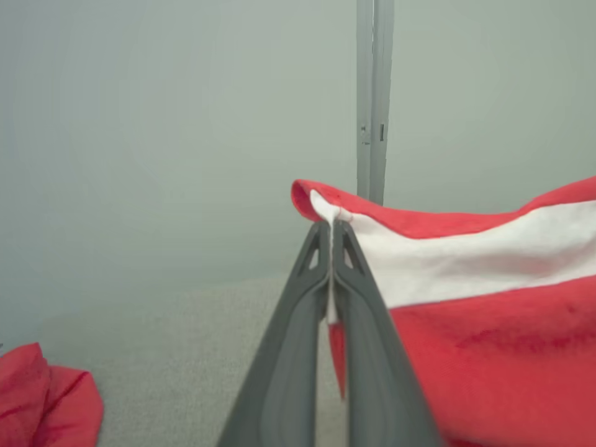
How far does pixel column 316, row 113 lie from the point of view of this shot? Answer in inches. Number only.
22.1

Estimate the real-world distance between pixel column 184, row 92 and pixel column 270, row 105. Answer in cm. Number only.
14.1

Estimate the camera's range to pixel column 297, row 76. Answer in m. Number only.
0.525

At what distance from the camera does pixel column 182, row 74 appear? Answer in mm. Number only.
493

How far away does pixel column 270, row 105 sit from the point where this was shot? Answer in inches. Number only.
21.2

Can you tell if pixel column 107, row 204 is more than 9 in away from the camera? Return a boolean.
True

